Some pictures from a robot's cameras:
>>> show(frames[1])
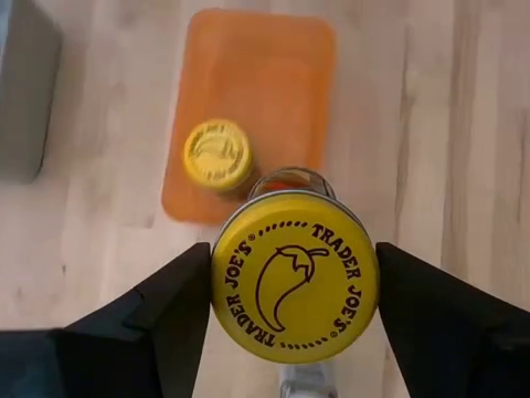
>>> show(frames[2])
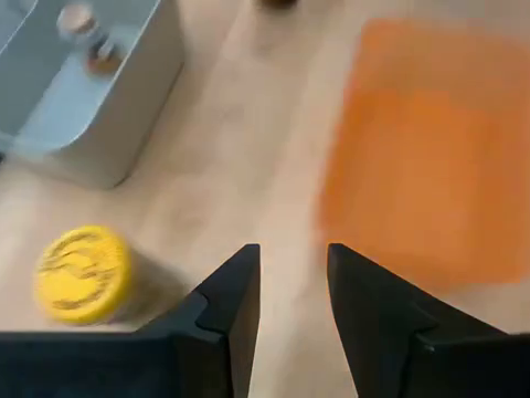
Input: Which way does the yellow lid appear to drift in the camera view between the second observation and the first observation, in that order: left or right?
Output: right
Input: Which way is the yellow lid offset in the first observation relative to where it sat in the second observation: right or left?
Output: right
